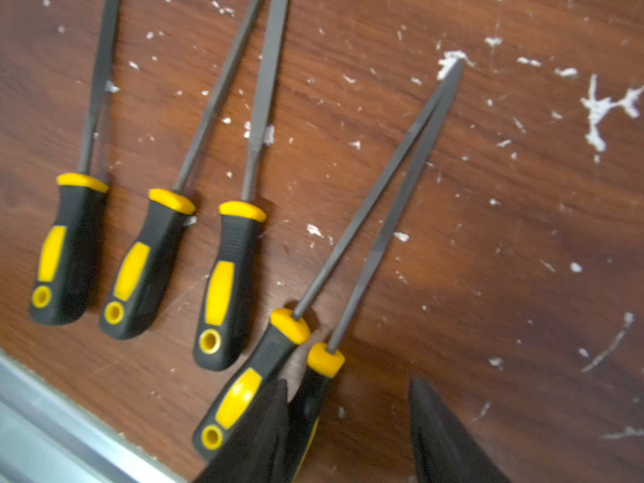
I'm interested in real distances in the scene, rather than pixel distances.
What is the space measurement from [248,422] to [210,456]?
45 mm

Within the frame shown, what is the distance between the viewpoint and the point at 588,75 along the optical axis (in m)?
0.100

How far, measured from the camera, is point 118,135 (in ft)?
0.470

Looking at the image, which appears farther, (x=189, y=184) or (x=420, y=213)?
(x=189, y=184)

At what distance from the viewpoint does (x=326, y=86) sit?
0.122m

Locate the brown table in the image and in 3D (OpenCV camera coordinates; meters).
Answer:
(566, 251), at (0.093, 0.004, 0.099)

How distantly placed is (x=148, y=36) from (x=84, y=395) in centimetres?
17.0

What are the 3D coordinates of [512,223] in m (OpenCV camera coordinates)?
(0.075, -0.007, 0.103)

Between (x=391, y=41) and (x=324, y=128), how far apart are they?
0.149 ft

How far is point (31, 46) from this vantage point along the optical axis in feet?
0.523

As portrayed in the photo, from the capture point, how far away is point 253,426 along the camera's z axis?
0.252 ft

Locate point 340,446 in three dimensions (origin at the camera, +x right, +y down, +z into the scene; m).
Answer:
(0.008, 0.078, 0.111)

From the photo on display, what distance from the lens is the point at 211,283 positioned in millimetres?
109

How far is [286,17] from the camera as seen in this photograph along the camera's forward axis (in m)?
0.128

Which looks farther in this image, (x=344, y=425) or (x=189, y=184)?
(x=189, y=184)

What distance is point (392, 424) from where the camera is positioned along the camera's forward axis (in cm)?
10.7

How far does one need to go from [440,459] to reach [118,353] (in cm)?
14.5
